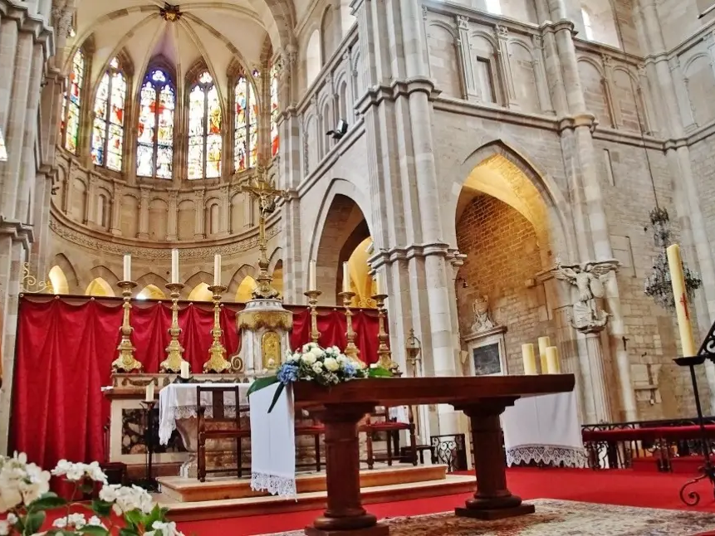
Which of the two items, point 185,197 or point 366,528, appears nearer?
point 366,528

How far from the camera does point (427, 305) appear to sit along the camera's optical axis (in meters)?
11.0

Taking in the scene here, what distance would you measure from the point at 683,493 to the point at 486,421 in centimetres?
207

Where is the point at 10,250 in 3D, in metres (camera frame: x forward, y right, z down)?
(9.44, -5.23, -0.27)

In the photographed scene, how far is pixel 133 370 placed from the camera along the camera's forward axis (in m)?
8.39

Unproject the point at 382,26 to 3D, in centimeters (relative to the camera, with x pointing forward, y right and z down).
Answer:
(1276, 50, -485)

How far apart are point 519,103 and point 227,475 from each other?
10533mm

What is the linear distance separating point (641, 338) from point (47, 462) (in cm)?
1132

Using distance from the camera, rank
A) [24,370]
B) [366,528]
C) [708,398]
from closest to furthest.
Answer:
1. [366,528]
2. [24,370]
3. [708,398]

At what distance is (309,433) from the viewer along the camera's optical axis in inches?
256

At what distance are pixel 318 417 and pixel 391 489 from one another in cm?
221

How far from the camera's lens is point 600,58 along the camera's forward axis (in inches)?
607

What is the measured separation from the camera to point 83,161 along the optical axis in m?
19.7

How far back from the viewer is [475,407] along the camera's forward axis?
4840 millimetres

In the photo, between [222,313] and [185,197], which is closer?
[222,313]

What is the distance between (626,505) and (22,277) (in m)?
9.35

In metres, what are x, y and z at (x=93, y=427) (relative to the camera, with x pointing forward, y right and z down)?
(9.48, -3.98, 2.41)

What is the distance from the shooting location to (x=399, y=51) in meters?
12.4

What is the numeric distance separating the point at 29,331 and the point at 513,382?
7976mm

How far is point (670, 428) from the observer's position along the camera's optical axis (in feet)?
27.6

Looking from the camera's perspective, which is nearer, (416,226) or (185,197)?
(416,226)

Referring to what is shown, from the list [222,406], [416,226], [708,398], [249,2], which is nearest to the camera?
[222,406]

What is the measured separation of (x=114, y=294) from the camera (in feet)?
63.9
